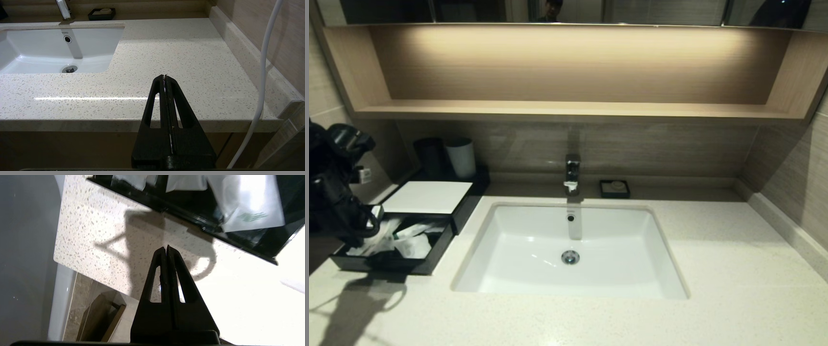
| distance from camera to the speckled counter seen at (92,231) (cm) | 24 |
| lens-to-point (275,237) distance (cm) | 17 |
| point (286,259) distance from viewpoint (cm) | 21 |
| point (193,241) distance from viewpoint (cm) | 22 |
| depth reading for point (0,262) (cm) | 108 |
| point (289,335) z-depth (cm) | 25 |
